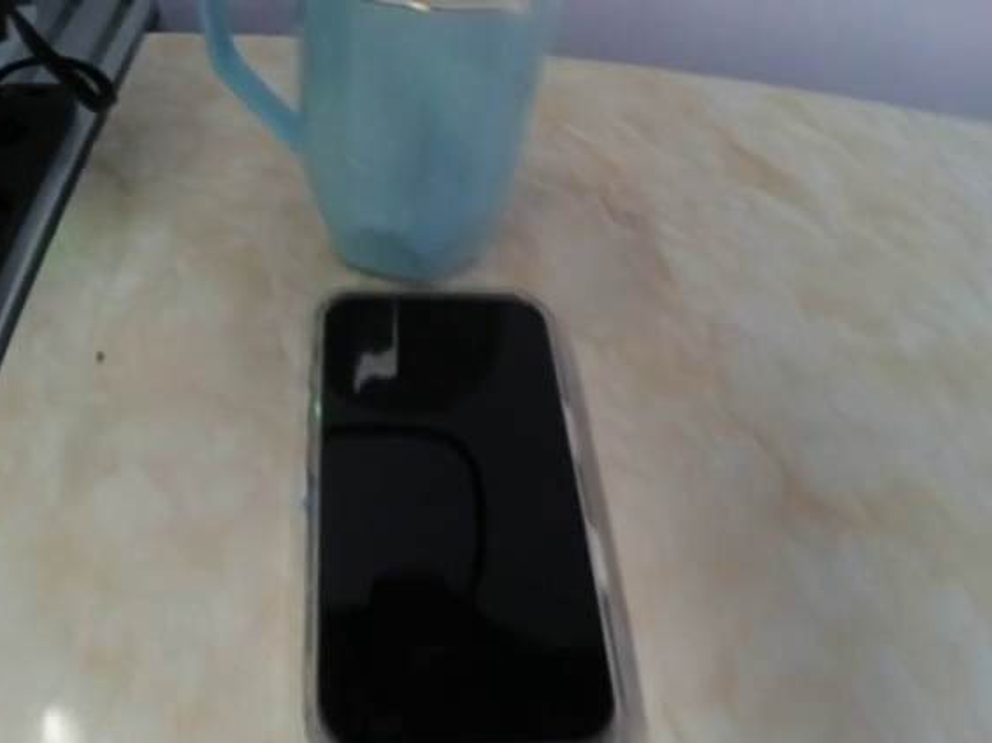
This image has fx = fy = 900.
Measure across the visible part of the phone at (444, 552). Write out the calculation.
Actual span ≈ 7.3 cm
Edges: (309, 552), (597, 552)
Span in the image = 597 - 309 = 288 px
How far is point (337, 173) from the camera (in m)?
0.283
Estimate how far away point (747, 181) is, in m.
0.396
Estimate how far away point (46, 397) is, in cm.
27.0
